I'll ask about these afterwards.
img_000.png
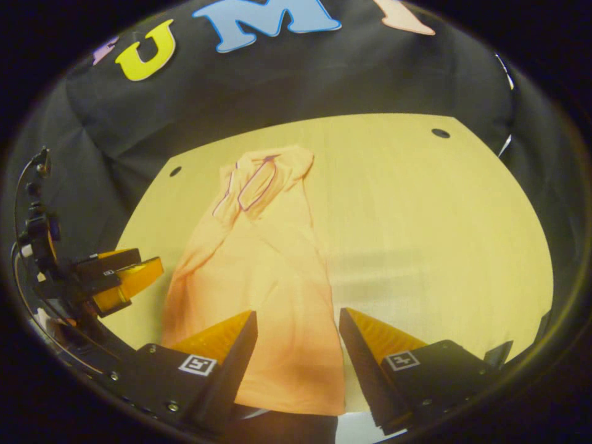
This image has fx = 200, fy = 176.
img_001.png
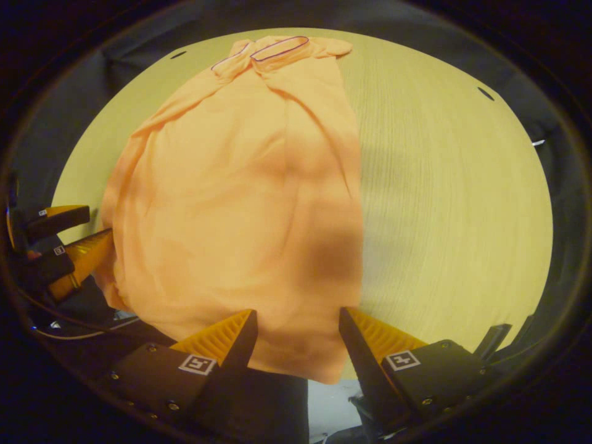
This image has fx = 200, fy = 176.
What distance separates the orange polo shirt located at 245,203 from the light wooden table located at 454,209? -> 0.180 m
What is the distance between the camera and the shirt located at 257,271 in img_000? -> 0.259 m
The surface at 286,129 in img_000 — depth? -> 0.548 m
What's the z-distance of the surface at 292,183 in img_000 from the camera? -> 0.353 m
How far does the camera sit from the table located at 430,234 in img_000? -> 0.230 m
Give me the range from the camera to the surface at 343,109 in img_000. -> 0.508 m
